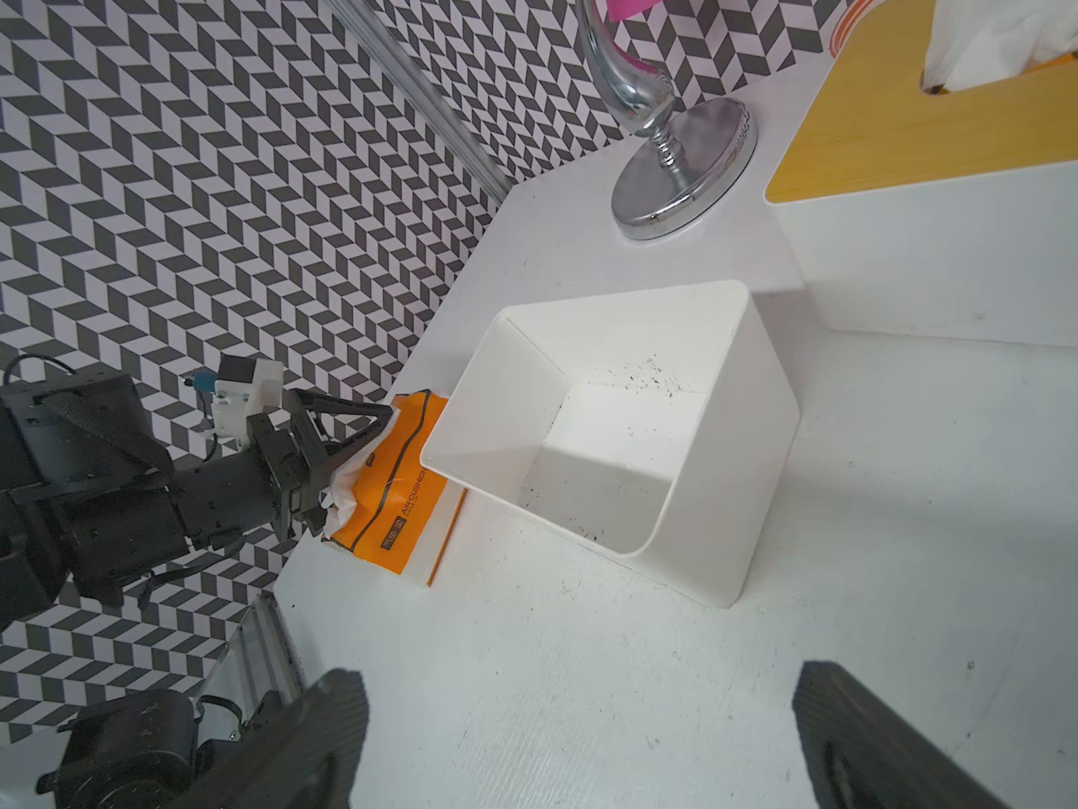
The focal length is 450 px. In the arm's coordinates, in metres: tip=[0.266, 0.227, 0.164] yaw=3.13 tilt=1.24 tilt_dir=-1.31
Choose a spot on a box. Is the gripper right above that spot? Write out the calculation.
Box: at (619, 419)
Spot straight below the gripper: (776, 753)
Offset right in the picture ≈ -0.055 m
Offset up in the picture ≈ 0.198 m
Picture right, in the arm's axes = (cos(yaw), sin(yaw)) = (cos(3.13), sin(3.13)) = (-1.000, 0.012)
Picture up, in the arm's axes = (-sin(yaw), cos(yaw)) = (-0.012, -1.000)
Move = offset right × picture right + offset up × picture up = -0.055 × (-1.000, 0.012) + 0.198 × (-0.012, -1.000) = (0.053, -0.199) m
New position = tip + move = (0.266, 0.227) + (0.053, -0.199) = (0.319, 0.028) m
Distance to move = √(0.053² + (-0.199)²) = 0.206 m
Lined up (within 0.02 m)? 0.206 ≥ 0.02, so no
